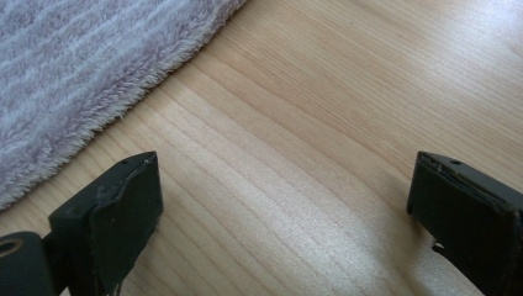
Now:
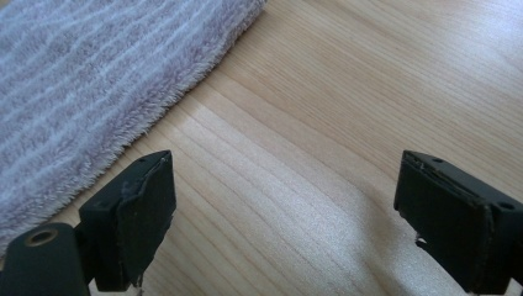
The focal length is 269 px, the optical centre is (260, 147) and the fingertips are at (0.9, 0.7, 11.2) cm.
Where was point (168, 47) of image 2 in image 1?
[150, 22]
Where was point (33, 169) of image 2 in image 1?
out of view
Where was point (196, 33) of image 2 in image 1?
[183, 7]
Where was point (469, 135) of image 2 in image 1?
[479, 125]
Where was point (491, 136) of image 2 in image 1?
[503, 127]
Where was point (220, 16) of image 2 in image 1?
out of view
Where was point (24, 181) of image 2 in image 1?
out of view
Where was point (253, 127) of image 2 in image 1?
[245, 113]
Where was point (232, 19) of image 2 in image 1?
out of view
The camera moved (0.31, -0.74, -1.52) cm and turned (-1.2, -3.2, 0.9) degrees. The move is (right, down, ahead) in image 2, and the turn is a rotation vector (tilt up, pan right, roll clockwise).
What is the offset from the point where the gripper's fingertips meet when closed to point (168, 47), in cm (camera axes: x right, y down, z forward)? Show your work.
Match in image 1: (150, 22)
Lens distortion: small
Corrected for the turn = (150, 22) rotated by (1.2, 3.2, -0.9) degrees = (164, 19)
Disparity in y = 19 - 47 = -28 px
Pixels from centre = 19 - 147 = -128 px
Depth = (focal length * move down - pixels from centre * move ahead) / disparity = (269 * (-0.74) - (-128) * (-1.52)) / (-28) = (-199.06 - 194.56) / (-28) = -393.62 / (-28) = 14.1 cm
Right of the camera = (x - centre x) * depth / focal length = (168 - 260) * 14.1 / 269 = -4.8 cm
Down from the camera = (y - centre y) * depth / focal length = (47 - 147) * 14.1 / 269 = -5.2 cm
From the fingertips = (right, down, depth) - fingertips = (-4.8, -5.2, 14.1) - (0.9, 0.7, 11.2) = (-5.7, -5.9, 2.9) cm
Between the fingers? no
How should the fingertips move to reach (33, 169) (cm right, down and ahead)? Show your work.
Match in image 1: out of view, so can't triangulate
Depth ~ 11.9 cm
Right of the camera ~ -10.2 cm
Down from the camera ~ 1.0 cm
From the fingertips = (right, down, depth) - fingertips = (-10.2, 1.0, 11.9) - (0.9, 0.7, 11.2) = (-11.1, 0.3, 0.7) cm
Between the fingers? no
